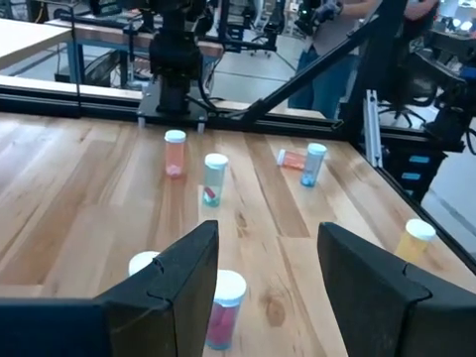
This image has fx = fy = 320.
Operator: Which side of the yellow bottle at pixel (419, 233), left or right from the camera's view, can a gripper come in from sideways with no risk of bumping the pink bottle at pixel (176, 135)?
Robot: right
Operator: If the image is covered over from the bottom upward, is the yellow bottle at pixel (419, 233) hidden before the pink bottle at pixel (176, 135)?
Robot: yes
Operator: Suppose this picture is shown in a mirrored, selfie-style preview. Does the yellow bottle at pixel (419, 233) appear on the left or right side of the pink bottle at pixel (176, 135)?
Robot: left
